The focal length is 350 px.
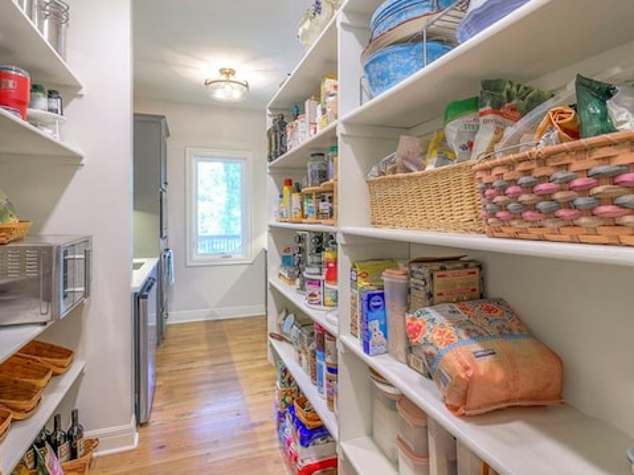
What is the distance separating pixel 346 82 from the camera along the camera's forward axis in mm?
1186

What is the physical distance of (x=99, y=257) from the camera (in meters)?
1.90

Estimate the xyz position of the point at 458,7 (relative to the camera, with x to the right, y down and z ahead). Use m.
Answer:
(0.34, -0.55, 0.81)

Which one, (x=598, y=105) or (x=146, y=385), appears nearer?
(x=598, y=105)

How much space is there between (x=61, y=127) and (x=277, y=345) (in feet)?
5.47

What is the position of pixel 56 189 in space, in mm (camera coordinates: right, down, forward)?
(-1356, -251, 1828)

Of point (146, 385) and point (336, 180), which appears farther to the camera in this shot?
point (146, 385)

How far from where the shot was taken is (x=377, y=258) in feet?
4.11

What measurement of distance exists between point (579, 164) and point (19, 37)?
6.20ft

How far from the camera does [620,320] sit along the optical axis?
2.25ft

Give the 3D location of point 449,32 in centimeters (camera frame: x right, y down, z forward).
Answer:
(35, -54, 89)

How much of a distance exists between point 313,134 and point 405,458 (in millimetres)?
1328

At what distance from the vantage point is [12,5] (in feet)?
3.72

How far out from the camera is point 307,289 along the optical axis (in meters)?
1.72

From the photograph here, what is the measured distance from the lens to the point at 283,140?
2135 millimetres

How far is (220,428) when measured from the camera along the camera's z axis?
2107mm

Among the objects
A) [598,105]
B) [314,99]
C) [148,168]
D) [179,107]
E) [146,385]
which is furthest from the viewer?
[179,107]

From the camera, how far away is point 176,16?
2.30 m

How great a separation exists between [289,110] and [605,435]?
86.7 inches

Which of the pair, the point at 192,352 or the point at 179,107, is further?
the point at 179,107

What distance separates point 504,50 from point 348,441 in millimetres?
1238

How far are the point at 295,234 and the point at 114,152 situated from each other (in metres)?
1.14

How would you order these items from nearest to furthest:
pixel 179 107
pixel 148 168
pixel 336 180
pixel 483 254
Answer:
pixel 483 254 → pixel 336 180 → pixel 148 168 → pixel 179 107
